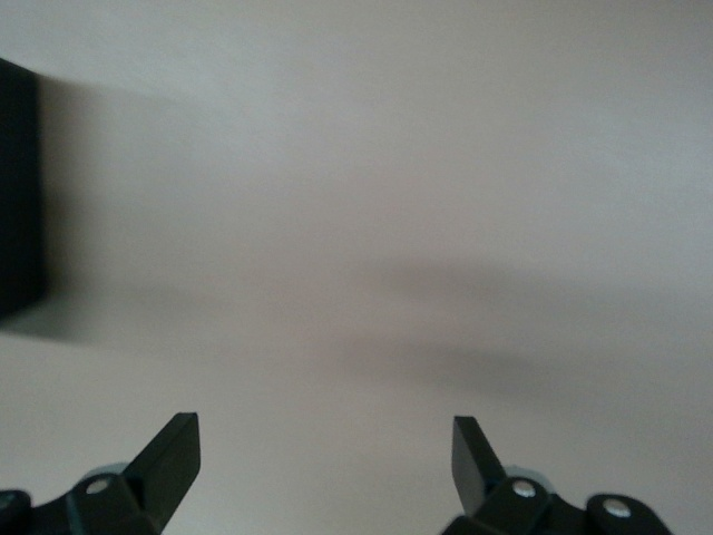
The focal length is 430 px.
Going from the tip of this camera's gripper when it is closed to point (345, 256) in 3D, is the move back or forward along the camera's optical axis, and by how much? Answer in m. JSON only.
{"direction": "forward", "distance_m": 0.243}

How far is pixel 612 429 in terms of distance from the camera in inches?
16.98

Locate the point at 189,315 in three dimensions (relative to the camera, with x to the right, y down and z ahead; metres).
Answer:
(-0.167, 0.046, 0.425)

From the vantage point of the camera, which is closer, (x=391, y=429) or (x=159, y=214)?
(x=159, y=214)

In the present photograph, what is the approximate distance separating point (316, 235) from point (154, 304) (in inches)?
6.98

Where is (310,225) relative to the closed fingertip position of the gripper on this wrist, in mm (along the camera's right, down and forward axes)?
(-35, -100, 238)

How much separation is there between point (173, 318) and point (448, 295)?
0.888 feet

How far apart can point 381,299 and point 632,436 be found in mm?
292

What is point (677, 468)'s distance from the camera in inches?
17.19

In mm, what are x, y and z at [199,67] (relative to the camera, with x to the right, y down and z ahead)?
(-140, -178, 377)

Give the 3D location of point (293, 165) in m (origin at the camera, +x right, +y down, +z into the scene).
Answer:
(-0.060, -0.094, 0.391)

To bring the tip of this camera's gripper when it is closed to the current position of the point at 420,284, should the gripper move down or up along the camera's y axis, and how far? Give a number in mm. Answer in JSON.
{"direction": "up", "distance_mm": 45}

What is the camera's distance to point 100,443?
456mm

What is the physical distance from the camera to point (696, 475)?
17.21 inches

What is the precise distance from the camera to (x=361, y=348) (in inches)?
16.70

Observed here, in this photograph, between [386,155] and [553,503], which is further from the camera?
[386,155]

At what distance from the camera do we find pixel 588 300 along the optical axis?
0.406 meters

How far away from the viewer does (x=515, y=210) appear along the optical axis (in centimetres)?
39.1

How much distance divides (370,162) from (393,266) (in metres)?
0.099

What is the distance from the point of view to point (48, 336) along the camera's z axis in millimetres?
435

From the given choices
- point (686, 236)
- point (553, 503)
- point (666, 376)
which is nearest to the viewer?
point (553, 503)

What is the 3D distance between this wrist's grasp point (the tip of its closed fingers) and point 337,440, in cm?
30.6

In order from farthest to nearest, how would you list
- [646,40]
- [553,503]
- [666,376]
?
[666,376] → [646,40] → [553,503]

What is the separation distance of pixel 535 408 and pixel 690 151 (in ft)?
0.900

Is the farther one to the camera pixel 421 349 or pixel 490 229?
pixel 421 349

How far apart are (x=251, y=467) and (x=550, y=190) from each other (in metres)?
0.409

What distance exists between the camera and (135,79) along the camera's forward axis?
1.251ft
